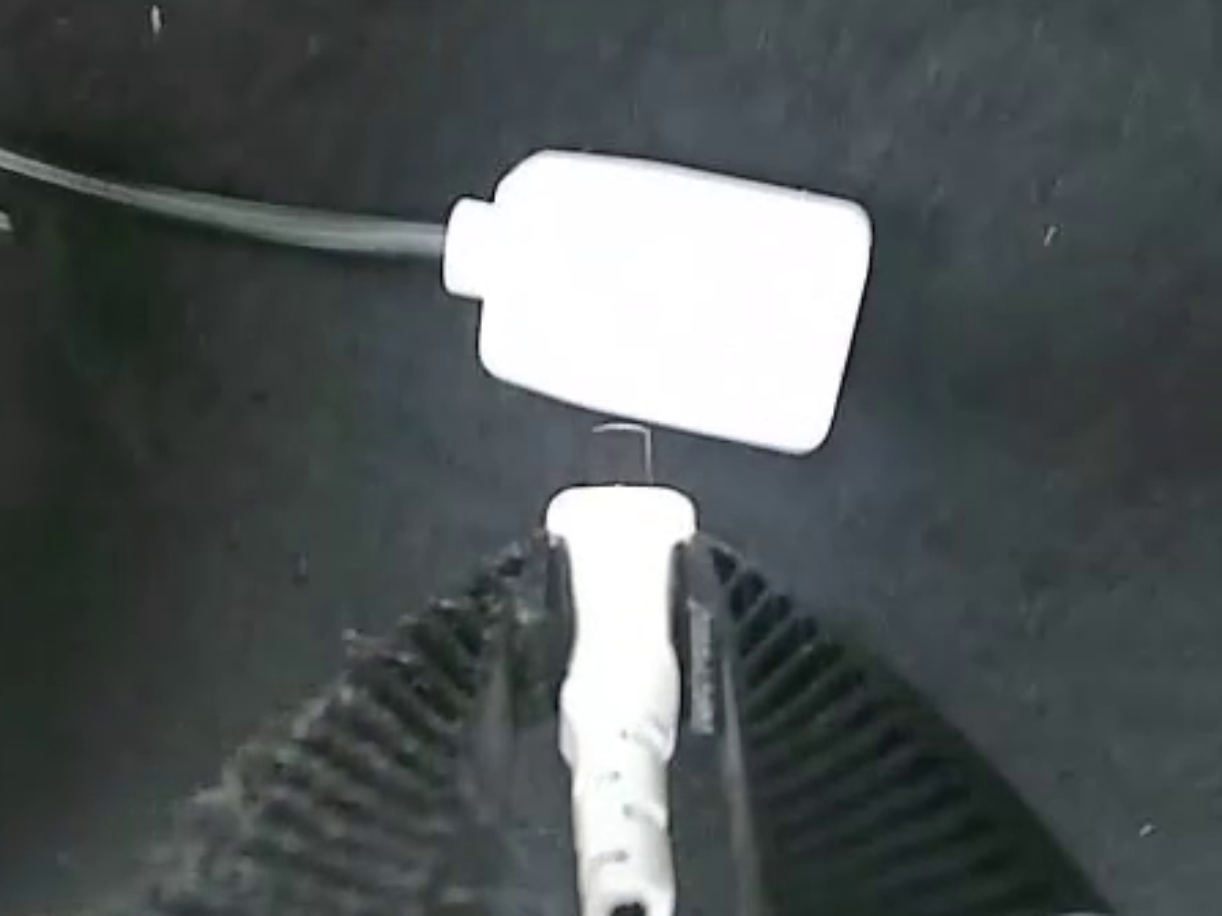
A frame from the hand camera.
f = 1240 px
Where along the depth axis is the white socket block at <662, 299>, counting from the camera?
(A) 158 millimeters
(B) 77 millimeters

A

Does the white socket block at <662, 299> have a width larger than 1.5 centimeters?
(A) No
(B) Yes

B

